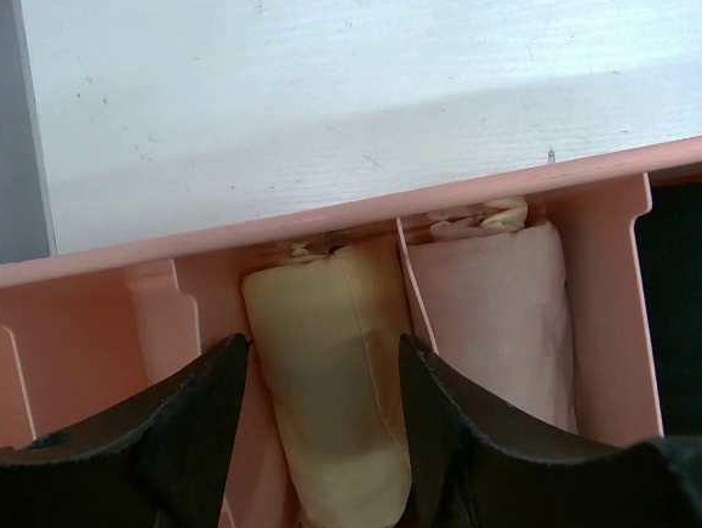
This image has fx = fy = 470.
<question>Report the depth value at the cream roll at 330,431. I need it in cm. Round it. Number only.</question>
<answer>15</answer>
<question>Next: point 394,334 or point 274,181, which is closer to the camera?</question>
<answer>point 394,334</answer>
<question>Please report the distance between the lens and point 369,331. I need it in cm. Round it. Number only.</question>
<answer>15</answer>
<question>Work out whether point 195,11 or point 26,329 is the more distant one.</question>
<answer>point 195,11</answer>
